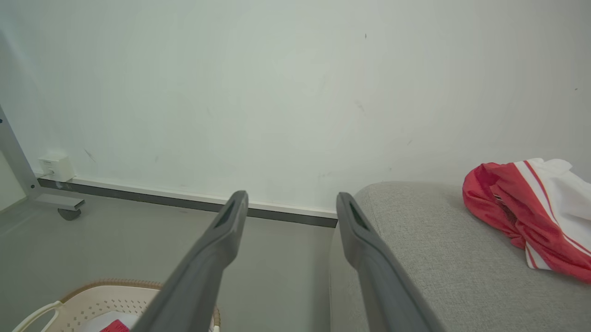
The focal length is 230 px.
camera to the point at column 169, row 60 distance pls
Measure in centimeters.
59.7 cm

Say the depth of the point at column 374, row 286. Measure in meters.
0.067 m

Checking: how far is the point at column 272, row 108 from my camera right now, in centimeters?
63.4 cm

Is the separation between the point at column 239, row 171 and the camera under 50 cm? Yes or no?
No

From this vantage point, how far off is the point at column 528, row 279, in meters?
0.233 m

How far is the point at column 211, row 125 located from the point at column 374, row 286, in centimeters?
70.4 cm

